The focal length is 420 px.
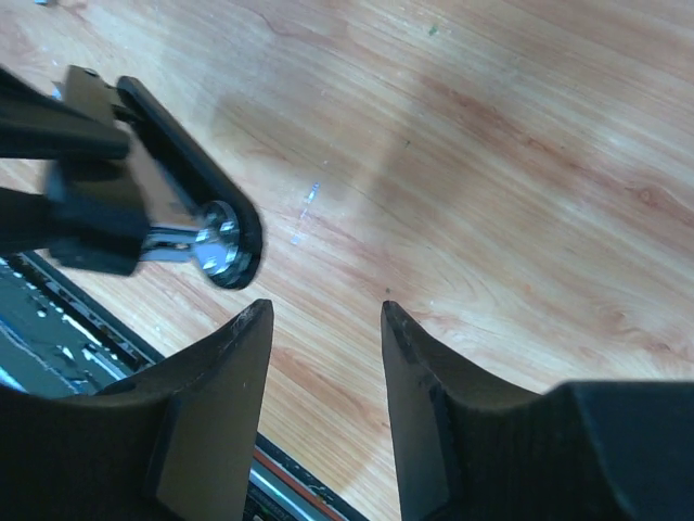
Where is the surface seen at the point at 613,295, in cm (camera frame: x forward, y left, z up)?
(19.8, -12.7, -1.8)

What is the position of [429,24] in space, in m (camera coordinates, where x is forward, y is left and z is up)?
(0.203, -0.042, 0.113)

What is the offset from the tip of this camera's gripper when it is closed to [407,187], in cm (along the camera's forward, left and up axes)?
(7.6, -4.0, 5.7)

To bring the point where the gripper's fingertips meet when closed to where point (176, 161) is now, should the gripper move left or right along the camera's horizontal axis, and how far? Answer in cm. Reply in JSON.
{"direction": "left", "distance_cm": 5.8}

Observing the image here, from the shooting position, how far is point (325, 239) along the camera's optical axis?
25.2cm

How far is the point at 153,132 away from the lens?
0.557 feet

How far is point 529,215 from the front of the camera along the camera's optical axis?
0.671 feet

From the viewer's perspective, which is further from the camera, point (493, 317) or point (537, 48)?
point (493, 317)

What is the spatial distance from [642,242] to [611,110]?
61 mm

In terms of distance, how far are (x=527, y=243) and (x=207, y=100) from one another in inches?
8.10

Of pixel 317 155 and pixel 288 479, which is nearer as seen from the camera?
pixel 317 155

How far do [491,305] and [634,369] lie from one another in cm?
7.2

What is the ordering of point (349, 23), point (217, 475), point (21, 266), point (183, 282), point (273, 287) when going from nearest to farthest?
point (217, 475)
point (349, 23)
point (273, 287)
point (183, 282)
point (21, 266)

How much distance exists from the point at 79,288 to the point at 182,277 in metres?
0.139

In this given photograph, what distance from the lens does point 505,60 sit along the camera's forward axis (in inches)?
7.63

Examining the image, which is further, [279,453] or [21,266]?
[21,266]

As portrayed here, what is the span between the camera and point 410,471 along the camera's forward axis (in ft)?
0.297

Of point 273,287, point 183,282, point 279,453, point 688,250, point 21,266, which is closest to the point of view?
point 688,250

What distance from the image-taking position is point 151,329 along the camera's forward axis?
0.329 m

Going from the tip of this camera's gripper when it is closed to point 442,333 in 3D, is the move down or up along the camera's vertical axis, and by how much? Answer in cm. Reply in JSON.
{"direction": "down", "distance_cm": 2.3}

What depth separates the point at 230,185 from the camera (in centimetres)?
15.4

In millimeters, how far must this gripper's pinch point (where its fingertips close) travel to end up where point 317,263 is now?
110

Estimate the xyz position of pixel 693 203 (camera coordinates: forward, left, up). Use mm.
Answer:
(178, -149, 23)

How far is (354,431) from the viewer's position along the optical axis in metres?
0.274

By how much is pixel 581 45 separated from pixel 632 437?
20.1 cm

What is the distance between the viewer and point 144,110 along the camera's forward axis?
0.576 feet

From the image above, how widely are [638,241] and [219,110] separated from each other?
238 millimetres
